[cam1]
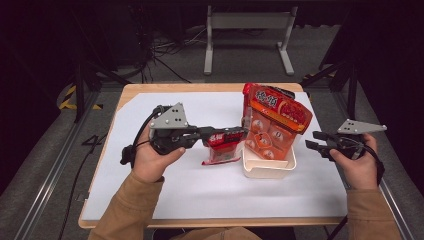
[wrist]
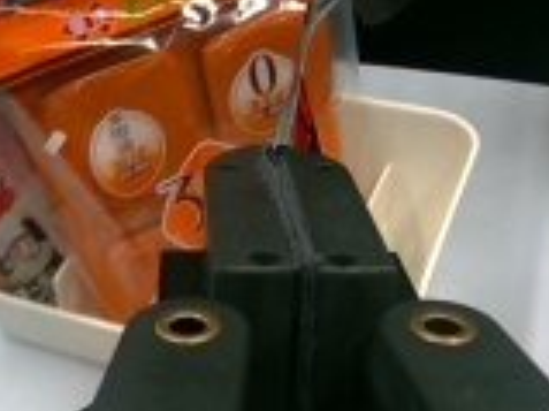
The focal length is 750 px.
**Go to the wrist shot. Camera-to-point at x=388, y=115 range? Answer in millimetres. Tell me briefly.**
376 mm.

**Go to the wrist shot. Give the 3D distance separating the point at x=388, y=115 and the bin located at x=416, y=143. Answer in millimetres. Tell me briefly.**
It's about 19 mm.

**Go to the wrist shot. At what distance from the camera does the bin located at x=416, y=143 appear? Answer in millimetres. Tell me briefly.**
Depth: 378 mm.

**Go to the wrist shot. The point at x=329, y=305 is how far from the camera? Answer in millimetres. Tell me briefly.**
Looks like 87 mm.

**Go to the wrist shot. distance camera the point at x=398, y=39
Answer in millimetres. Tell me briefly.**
About 584 mm.

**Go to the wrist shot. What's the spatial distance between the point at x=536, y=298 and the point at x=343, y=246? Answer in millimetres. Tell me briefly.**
Around 335 mm.

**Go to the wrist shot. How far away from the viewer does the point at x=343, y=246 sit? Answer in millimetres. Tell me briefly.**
Roughly 93 mm.

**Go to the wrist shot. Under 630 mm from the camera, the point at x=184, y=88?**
yes

